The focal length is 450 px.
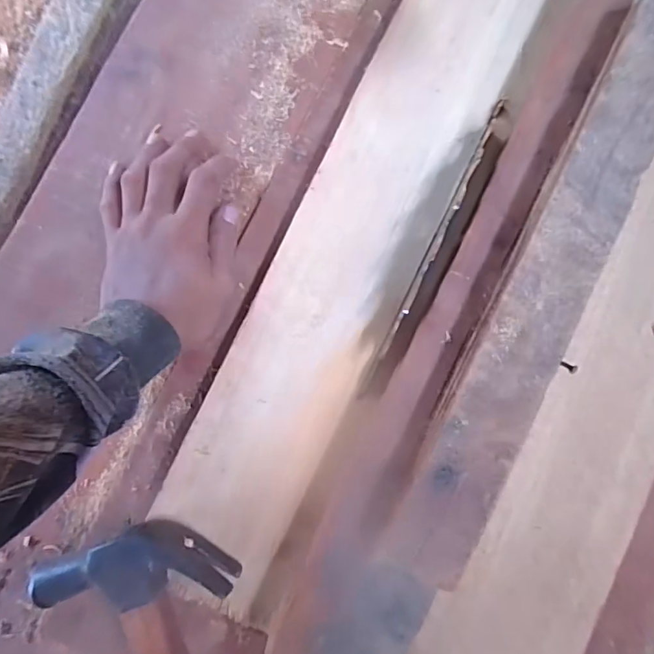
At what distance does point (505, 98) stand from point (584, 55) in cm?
5.4

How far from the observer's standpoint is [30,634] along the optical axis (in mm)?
353

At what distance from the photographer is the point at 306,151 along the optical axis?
1.146ft

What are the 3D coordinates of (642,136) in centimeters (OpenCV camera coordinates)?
(18.9, -11.4, 25.6)

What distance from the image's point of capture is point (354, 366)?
1.054ft

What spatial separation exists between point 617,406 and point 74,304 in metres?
0.41

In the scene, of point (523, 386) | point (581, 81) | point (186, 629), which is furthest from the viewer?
point (186, 629)

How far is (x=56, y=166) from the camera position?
0.36m

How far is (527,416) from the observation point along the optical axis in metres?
0.25

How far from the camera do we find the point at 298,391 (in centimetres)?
32.5

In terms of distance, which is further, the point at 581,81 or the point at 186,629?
the point at 186,629

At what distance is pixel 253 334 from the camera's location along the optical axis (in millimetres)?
326

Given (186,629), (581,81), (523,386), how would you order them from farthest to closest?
(186,629) > (581,81) > (523,386)

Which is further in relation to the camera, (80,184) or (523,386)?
(80,184)

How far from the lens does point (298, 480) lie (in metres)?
0.32

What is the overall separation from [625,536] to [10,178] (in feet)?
1.91

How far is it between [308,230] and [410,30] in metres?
0.17

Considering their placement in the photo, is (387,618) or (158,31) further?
(158,31)

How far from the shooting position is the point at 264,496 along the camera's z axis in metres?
0.32

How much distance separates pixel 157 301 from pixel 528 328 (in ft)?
0.78

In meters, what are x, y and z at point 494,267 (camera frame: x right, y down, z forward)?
(0.109, -0.039, 0.288)

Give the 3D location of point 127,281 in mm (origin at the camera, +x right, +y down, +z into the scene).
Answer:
(-137, -32, 321)

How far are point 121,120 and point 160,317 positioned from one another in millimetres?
179
